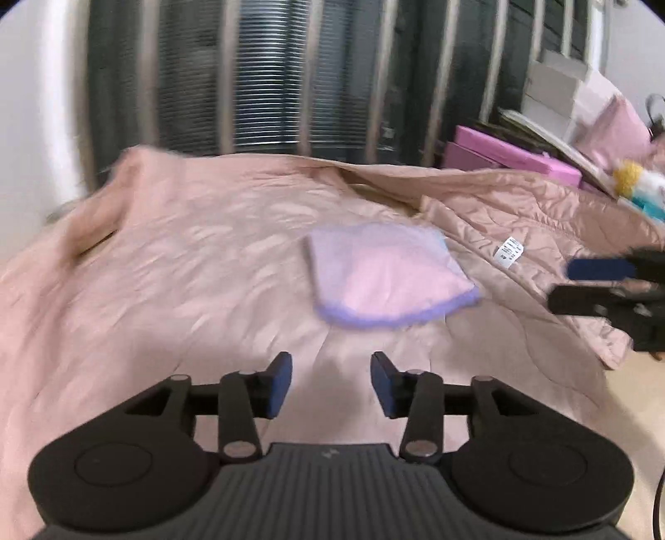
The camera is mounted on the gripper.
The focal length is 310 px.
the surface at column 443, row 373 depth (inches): 8.5
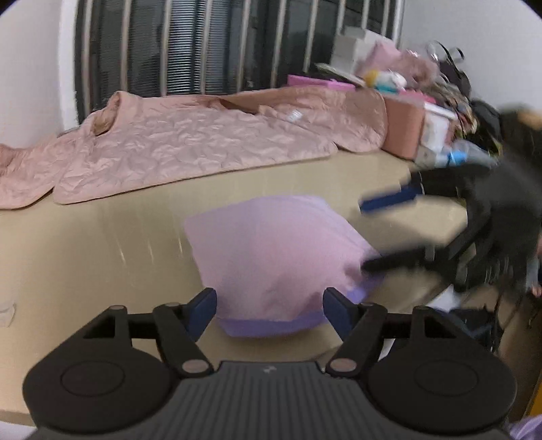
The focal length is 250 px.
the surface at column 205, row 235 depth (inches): 7.6
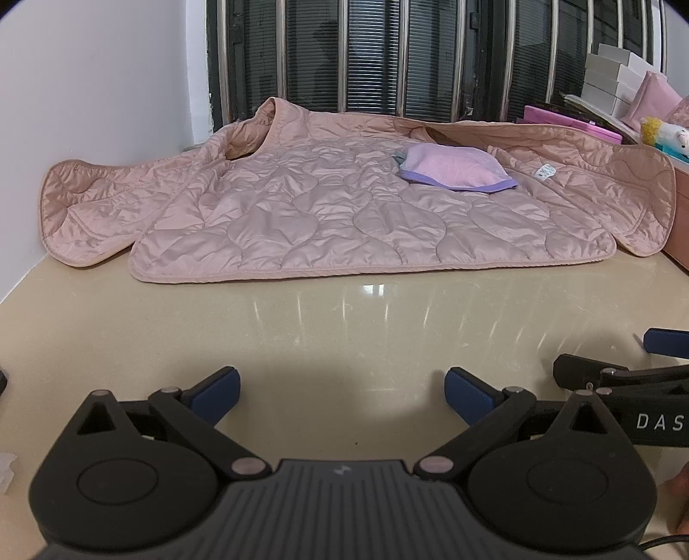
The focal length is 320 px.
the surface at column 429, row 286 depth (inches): 8.7
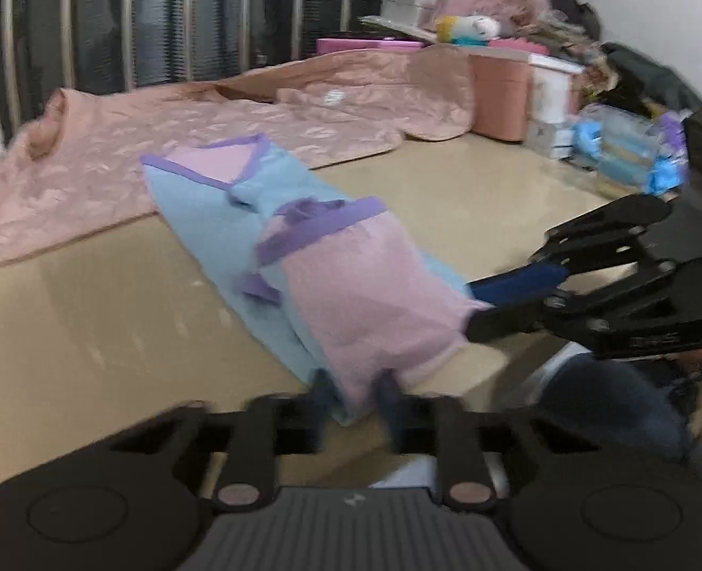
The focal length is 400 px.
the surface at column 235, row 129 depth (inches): 21.0
